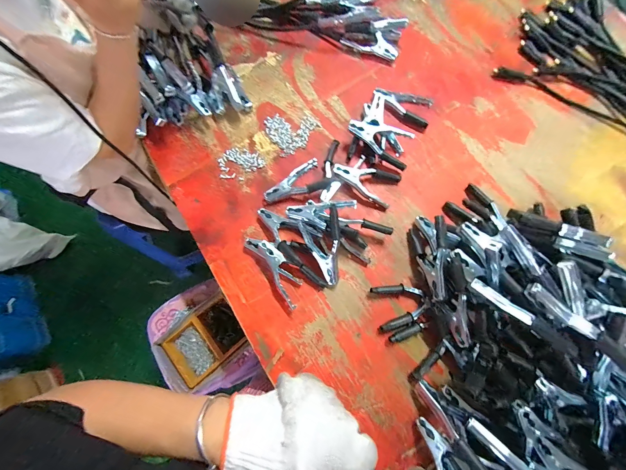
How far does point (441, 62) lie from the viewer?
0.667 metres

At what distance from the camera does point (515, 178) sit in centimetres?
60.3

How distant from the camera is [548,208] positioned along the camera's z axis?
0.577m

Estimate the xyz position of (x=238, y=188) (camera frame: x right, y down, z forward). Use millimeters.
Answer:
(-160, -99, 583)

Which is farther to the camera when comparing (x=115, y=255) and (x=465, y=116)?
(x=115, y=255)

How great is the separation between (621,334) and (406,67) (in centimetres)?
64.8

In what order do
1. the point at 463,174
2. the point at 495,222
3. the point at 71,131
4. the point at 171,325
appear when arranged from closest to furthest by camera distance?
1. the point at 71,131
2. the point at 495,222
3. the point at 463,174
4. the point at 171,325

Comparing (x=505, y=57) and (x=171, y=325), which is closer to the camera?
(x=505, y=57)

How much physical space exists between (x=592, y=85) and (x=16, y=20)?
1127mm

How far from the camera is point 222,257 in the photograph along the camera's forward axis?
0.546 meters

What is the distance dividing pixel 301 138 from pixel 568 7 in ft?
2.459

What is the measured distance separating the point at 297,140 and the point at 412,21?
0.448 m

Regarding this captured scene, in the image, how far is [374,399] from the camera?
485 millimetres

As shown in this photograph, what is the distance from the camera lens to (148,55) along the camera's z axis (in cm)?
52.4

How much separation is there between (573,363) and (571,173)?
0.433 meters

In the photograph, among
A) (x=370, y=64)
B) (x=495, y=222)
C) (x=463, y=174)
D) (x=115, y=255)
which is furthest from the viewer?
(x=115, y=255)

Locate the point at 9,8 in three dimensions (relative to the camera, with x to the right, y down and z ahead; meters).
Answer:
(-0.430, -0.320, 0.385)

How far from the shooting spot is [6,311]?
45.06 inches

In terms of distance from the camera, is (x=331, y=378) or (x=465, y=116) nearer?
(x=331, y=378)

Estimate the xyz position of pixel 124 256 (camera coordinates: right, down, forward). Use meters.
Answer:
(-0.947, 0.109, 1.367)

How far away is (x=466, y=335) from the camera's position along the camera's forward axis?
0.454m

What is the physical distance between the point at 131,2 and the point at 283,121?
0.313 m

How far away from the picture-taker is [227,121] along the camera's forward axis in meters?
0.625
